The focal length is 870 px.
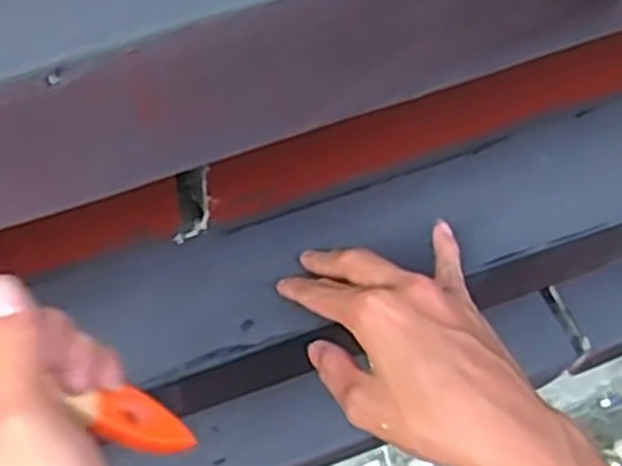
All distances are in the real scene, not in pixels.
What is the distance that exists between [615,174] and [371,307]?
0.233 m

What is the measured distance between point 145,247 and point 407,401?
0.652ft

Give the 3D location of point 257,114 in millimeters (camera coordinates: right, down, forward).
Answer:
(-18, -41, 300)

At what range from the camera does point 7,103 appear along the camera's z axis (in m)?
0.249

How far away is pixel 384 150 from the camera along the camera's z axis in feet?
1.802

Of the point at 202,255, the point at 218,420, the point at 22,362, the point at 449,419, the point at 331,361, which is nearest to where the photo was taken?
the point at 22,362

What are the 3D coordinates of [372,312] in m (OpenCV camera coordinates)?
(0.030, 0.040, 0.438)

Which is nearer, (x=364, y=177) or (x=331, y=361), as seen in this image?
(x=331, y=361)

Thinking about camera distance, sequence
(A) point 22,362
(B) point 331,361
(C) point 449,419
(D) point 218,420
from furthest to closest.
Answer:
(D) point 218,420 → (B) point 331,361 → (C) point 449,419 → (A) point 22,362

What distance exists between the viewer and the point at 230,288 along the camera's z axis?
0.528 meters

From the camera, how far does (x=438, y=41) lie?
1.037 ft

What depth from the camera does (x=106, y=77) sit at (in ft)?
0.837

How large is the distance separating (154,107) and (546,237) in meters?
0.344

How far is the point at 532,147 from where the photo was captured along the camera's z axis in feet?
1.908

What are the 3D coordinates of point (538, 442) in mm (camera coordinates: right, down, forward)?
(103, 96, 405)

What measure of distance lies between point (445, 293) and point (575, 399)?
0.758m

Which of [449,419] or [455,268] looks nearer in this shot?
[449,419]

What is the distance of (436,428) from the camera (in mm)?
414

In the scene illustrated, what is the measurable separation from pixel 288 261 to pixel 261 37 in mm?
278

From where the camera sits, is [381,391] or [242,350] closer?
[381,391]

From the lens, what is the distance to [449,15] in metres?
0.307

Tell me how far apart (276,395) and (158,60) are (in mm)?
545

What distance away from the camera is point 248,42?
267 millimetres
